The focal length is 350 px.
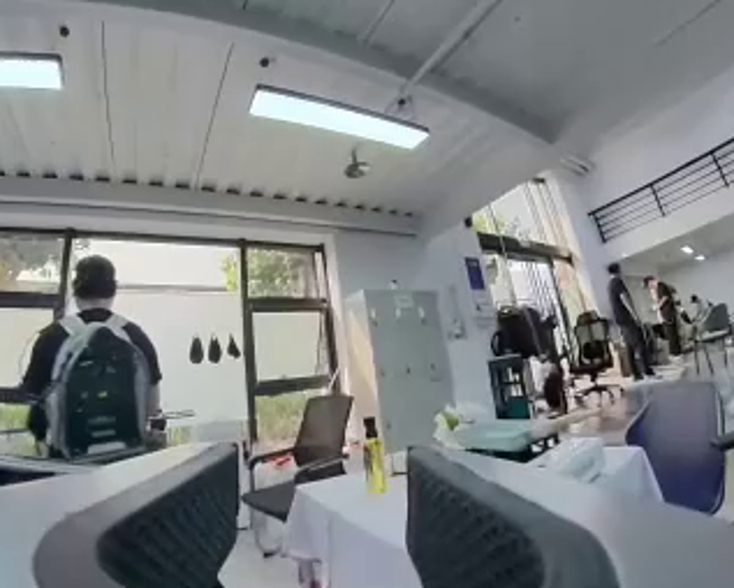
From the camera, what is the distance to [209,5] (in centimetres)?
130.1

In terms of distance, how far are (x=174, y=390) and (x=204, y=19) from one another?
2.858 m

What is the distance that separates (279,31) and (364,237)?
2.600 m

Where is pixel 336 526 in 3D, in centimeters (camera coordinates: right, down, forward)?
(-5.6, 53.8, 73.3)

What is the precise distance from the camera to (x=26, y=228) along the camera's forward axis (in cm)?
233.7

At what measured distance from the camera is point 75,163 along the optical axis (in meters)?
2.119

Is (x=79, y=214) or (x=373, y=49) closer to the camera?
(x=373, y=49)

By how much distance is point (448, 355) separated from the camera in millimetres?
3470

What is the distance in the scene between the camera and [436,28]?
175.7 cm

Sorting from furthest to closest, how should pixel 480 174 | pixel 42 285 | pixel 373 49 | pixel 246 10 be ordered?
pixel 480 174
pixel 42 285
pixel 373 49
pixel 246 10

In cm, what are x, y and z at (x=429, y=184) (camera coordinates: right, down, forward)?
(65.9, -112.7, 356.1)

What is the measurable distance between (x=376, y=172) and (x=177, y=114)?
1.812 metres

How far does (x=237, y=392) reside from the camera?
3102 millimetres

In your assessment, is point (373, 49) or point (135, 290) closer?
point (373, 49)

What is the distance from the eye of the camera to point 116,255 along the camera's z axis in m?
2.807

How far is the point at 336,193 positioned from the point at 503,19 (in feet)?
7.046

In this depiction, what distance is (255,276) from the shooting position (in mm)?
3486

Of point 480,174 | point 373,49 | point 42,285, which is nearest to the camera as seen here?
point 373,49

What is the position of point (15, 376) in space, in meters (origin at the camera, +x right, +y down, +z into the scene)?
(-2.975, 0.749, 2.113)

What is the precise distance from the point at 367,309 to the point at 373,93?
1.757 metres

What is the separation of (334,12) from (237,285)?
8.433 ft

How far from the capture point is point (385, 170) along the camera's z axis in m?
3.181

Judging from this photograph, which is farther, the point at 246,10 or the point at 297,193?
the point at 297,193
